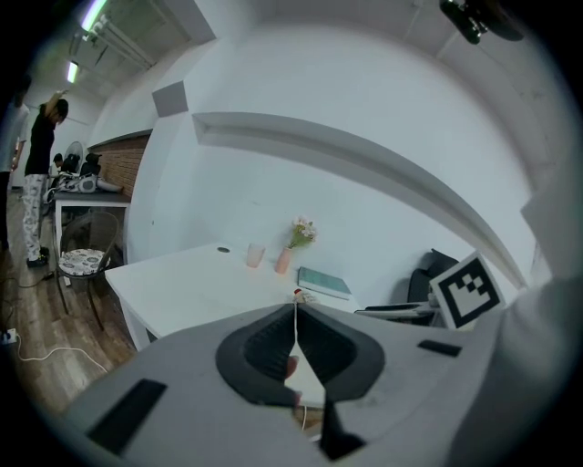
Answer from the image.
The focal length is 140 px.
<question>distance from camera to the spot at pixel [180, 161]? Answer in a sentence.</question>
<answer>The spot at pixel [180, 161] has a depth from the camera of 67.0 cm.</answer>
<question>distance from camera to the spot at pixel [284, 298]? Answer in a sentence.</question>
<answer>The spot at pixel [284, 298] has a depth from the camera of 43.7 cm.</answer>
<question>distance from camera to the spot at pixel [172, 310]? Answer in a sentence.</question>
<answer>The spot at pixel [172, 310] has a depth from the camera of 21.8 cm.</answer>
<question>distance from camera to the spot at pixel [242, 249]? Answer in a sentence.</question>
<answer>The spot at pixel [242, 249] has a depth from the camera of 75.2 cm.</answer>
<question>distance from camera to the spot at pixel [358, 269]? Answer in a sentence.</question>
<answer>The spot at pixel [358, 269] has a depth from the camera of 68.5 cm.</answer>
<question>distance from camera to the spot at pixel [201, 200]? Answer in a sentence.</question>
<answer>The spot at pixel [201, 200] has a depth from the camera of 76.8 cm.</answer>
